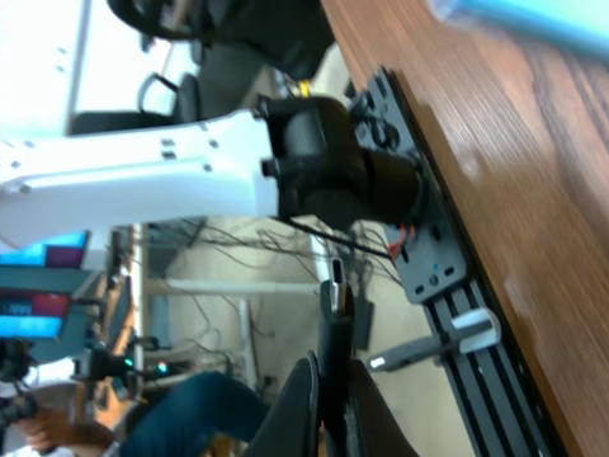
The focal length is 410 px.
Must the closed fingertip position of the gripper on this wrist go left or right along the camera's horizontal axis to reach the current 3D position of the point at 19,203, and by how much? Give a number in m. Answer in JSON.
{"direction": "left", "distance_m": 0.174}

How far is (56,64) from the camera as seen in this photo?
8.871ft

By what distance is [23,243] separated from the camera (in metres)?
0.28

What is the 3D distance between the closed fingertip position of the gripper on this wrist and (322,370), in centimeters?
1.2

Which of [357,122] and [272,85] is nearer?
[357,122]

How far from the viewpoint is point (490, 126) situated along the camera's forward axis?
331 millimetres

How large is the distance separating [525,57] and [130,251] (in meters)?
1.44

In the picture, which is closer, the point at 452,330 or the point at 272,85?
the point at 452,330

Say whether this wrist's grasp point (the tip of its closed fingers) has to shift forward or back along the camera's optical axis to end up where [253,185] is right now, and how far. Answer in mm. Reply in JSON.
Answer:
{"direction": "forward", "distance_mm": 173}

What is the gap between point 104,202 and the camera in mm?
267

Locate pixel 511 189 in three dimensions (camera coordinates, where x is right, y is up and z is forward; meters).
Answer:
(0.162, 0.030, 0.309)

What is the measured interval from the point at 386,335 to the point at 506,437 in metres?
1.31

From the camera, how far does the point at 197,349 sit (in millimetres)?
2513

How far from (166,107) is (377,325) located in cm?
206.1

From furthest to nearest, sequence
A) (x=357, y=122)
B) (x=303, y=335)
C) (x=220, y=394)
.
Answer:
(x=303, y=335)
(x=220, y=394)
(x=357, y=122)

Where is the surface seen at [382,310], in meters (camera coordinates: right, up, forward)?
(0.306, -0.317, 1.583)

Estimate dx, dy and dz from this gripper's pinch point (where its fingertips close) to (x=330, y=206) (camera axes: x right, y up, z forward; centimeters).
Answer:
(1.2, 5.0, 19.4)

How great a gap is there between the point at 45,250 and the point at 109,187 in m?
1.60

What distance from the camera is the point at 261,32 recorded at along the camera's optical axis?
1.24 m

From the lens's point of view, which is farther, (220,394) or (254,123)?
(220,394)

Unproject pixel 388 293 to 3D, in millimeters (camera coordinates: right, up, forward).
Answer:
(326, -251, 1564)

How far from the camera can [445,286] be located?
31.7 centimetres

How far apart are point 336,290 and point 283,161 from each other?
19.3 cm

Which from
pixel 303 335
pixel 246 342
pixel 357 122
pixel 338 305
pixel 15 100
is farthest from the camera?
pixel 15 100

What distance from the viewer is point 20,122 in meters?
2.86

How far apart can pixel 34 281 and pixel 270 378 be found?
1.24 meters

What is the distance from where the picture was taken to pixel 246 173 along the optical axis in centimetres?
26.5
